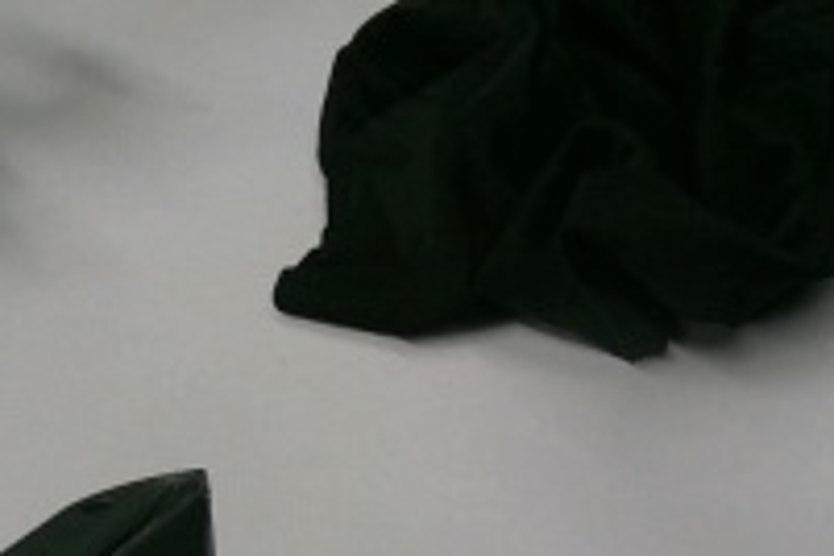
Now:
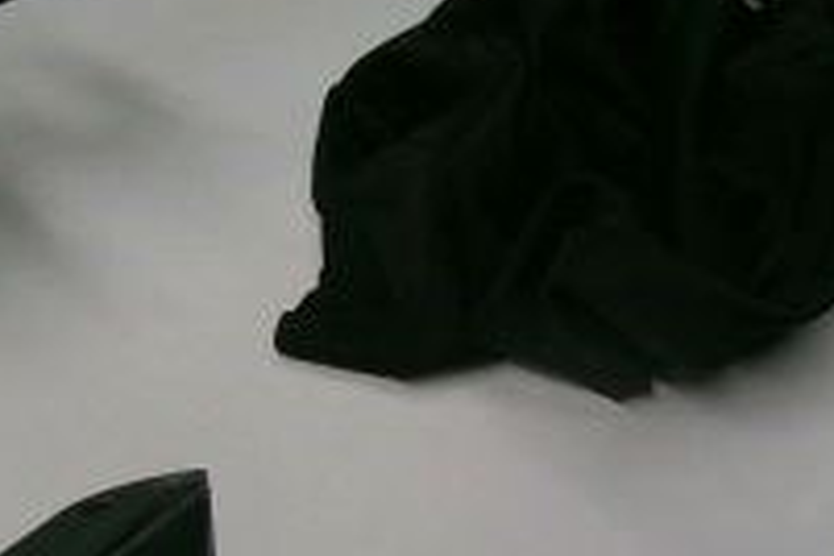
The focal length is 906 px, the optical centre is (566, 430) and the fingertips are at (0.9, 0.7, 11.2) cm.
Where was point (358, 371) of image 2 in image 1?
[360, 329]
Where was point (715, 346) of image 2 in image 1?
[736, 296]
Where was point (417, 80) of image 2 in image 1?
[428, 40]
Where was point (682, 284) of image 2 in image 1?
[702, 231]
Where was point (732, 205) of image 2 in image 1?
[755, 159]
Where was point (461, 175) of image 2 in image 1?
[473, 129]
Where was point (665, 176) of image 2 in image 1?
[686, 127]
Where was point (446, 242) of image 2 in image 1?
[454, 195]
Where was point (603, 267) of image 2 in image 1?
[621, 212]
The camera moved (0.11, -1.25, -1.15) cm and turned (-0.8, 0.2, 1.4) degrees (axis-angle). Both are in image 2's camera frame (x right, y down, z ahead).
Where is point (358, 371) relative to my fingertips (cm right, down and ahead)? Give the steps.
In image 1: (360, 329)
Lens distortion: small
Corrected for the turn = (360, 329) rotated by (0.8, -0.2, -1.4) degrees = (354, 321)
Parallax in y = 321 - 371 = -50 px
Pixels from centre = 321 - 430 = -109 px
Depth = (focal length × move down - pixels from centre × move ahead) / parallax = (906 × (-1.25) - (-109) × (-1.15)) / (-50) = (-1132.5 - 125.35) / (-50) = -1257.85 / (-50) = 25.2 cm
Right of the camera = (x - centre x) × depth / focal length = (358 - 566) × 25.2 / 906 = -5.8 cm
Down from the camera = (y - centre y) × depth / focal length = (371 - 430) × 25.2 / 906 = -1.6 cm
Offset = (right, down, depth) - fingertips = (-5.8, -1.6, 25.2) - (0.9, 0.7, 11.2) = (-6.7, -2.3, 14.0) cm
Between the fingers? no
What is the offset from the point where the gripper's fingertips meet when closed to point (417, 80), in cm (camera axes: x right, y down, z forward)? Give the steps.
In image 1: (428, 40)
Lens distortion: small
Corrected for the turn = (428, 40) rotated by (0.8, -0.2, -1.4) degrees = (414, 28)
Parallax in y = 28 - 80 = -52 px
Pixels from centre = 28 - 430 = -402 px
Depth = (focal length × move down - pixels from centre × move ahead) / parallax = (906 × (-1.25) - (-402) × (-1.15)) / (-52) = (-1132.5 - 462.3) / (-52) = -1594.8 / (-52) = 30.7 cm
Right of the camera = (x - centre x) × depth / focal length = (417 - 566) × 30.7 / 906 = -5.0 cm
Down from the camera = (y - centre y) × depth / focal length = (80 - 430) × 30.7 / 906 = -11.9 cm
Offset = (right, down, depth) - fingertips = (-5.0, -11.9, 30.7) - (0.9, 0.7, 11.2) = (-5.9, -12.6, 19.5) cm
Between the fingers? no
